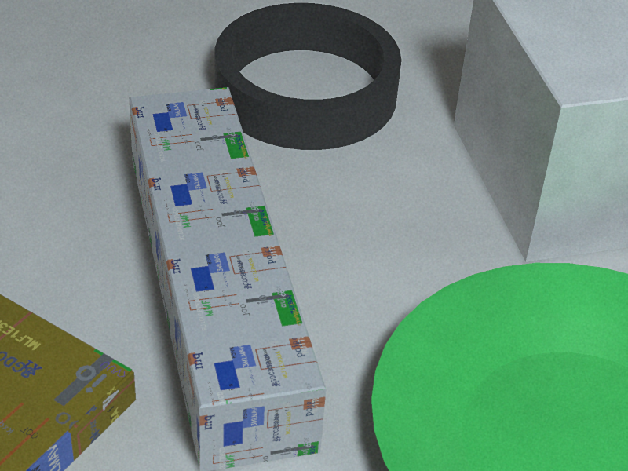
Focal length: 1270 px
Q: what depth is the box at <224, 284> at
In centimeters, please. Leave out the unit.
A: 49.1
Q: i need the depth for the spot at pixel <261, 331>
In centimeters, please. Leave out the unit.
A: 47.4
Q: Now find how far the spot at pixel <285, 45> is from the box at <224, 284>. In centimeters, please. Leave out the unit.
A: 21.9
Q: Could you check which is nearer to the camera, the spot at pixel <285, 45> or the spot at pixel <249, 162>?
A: spot at pixel <249, 162>
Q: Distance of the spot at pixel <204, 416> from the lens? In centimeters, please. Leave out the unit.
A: 45.0
